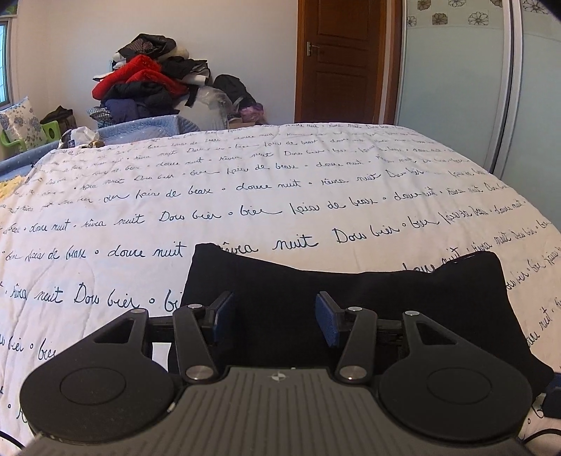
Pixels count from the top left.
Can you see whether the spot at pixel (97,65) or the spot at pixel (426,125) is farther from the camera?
The spot at pixel (97,65)
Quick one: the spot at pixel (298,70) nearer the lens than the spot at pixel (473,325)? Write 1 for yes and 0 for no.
0
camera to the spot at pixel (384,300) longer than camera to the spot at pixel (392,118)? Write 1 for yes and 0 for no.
0
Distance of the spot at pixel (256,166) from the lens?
~40.6 cm
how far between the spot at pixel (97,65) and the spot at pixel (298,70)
~185.6 cm
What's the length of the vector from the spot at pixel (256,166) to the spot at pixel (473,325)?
~36.3 cm
